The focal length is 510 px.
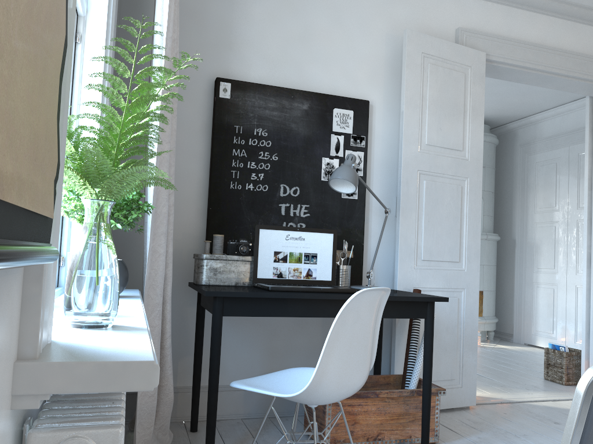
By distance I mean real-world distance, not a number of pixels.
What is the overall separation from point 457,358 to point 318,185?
1.41m

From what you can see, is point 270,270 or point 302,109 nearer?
point 270,270

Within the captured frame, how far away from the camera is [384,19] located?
3.29 meters

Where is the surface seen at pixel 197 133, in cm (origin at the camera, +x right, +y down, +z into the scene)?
(-56, -55, 289)

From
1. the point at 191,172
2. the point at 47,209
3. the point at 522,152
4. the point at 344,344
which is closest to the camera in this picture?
the point at 47,209

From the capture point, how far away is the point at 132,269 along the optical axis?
2760 millimetres

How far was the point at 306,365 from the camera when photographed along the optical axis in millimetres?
3042

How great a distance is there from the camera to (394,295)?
2.44 meters

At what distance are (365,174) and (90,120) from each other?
5.66 ft

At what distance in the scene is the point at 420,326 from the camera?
3.12m

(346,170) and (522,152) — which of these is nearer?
(346,170)

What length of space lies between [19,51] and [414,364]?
2.70m

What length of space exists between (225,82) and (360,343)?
1780 mm

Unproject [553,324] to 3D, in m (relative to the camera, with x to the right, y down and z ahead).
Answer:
(2.93, 1.06, 5.86)

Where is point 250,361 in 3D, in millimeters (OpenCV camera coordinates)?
(-263, 746, 2938)

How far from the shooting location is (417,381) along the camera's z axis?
9.06 ft

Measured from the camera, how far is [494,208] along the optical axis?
6.99 metres

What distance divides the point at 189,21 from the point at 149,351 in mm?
2545

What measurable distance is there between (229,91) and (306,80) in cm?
50

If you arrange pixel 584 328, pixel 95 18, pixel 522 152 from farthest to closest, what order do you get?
pixel 522 152
pixel 584 328
pixel 95 18

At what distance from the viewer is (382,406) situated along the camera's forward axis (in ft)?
8.27

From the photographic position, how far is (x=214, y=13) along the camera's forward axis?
9.68 ft

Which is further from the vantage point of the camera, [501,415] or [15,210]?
[501,415]
